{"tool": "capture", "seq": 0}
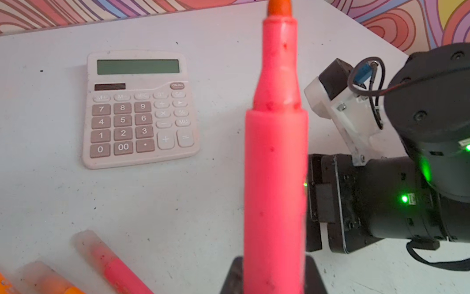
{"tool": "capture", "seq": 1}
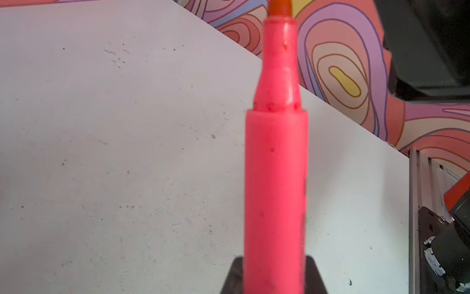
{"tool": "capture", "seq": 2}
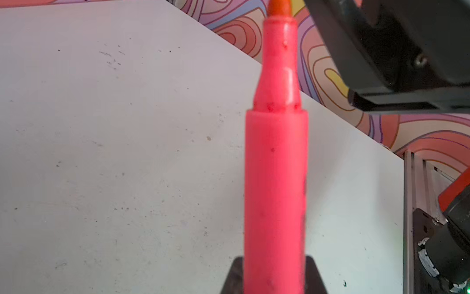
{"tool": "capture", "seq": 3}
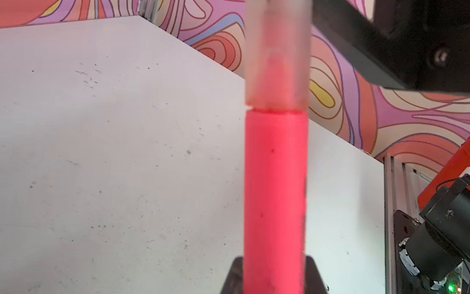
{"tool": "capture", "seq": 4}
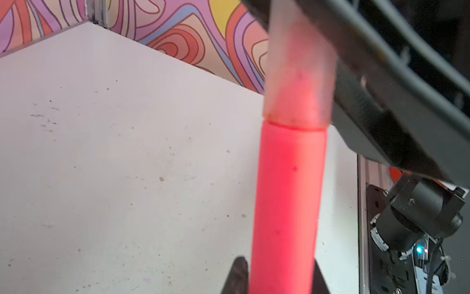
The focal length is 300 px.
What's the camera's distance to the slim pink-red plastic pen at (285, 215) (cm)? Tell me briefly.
Its depth is about 6.7cm.
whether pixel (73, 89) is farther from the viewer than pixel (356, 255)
yes
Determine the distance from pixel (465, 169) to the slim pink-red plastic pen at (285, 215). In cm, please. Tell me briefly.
Around 4.6cm, point to point.
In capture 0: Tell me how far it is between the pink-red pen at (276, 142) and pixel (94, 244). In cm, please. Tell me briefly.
~25.8cm
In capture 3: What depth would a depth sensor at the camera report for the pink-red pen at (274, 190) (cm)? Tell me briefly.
The camera is 6.7cm from the pink-red pen at (274, 190).
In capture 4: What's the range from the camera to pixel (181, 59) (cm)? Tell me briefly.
About 79.8cm.
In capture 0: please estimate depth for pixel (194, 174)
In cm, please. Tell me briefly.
It's roughly 34.3cm from the lens.
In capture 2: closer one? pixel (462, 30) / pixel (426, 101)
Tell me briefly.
Pixel (462, 30).
